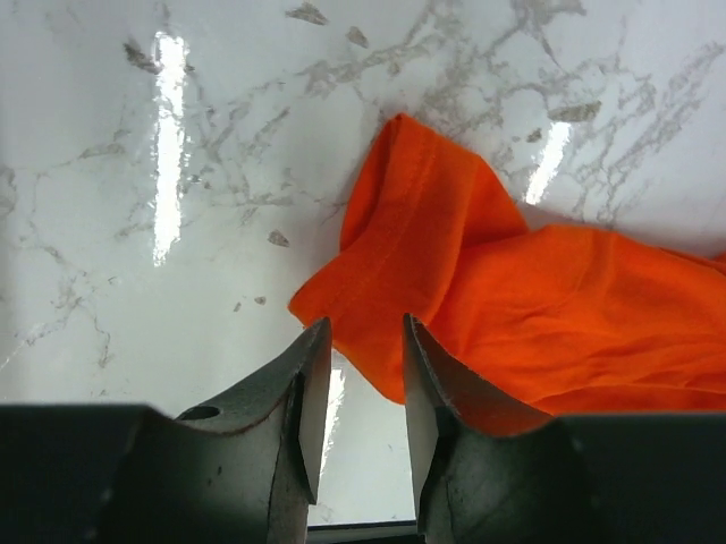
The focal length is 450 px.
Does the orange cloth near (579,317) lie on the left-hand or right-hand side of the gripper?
Right.
